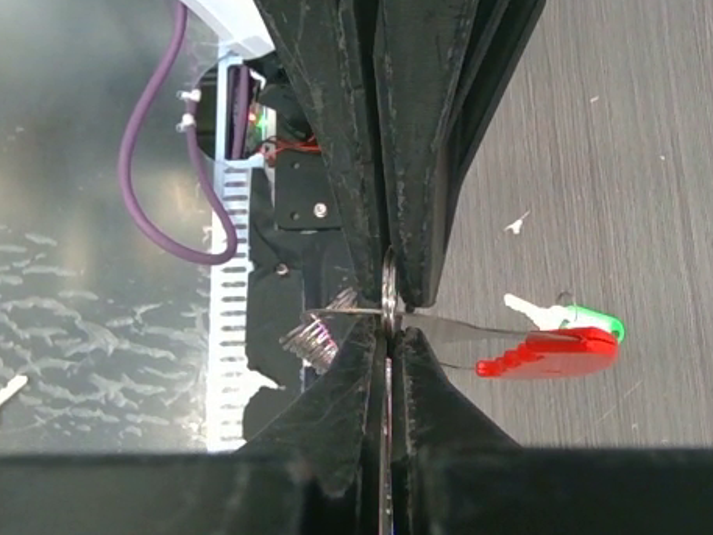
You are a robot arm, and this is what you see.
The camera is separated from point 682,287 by 19.0 inches.
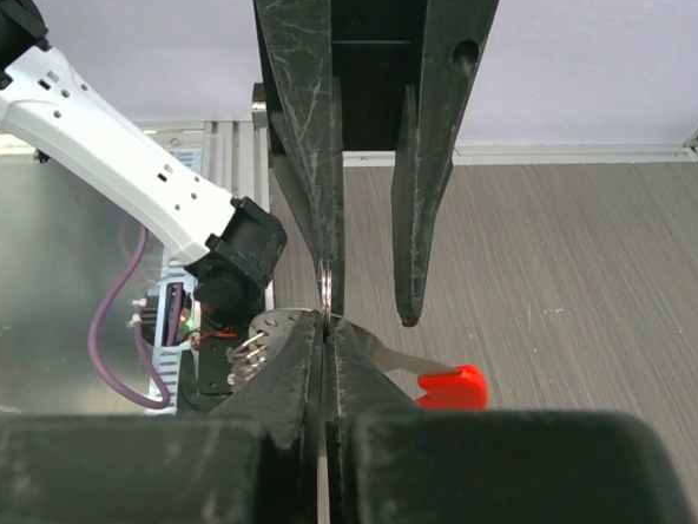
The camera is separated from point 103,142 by 15.2 inches.
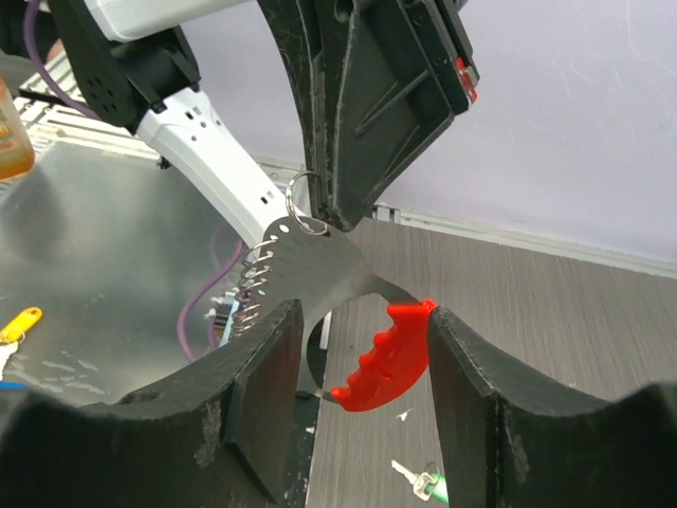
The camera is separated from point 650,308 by 27.7 inches.
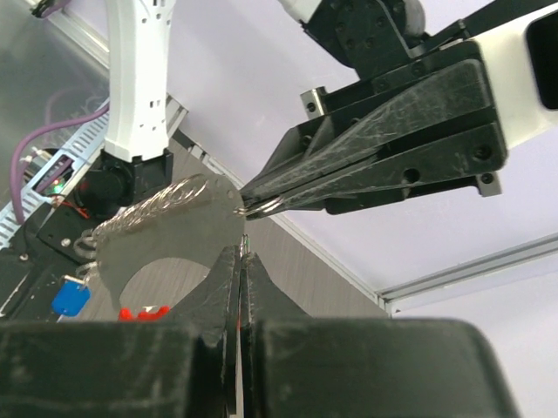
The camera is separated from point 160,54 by 15.7 inches.
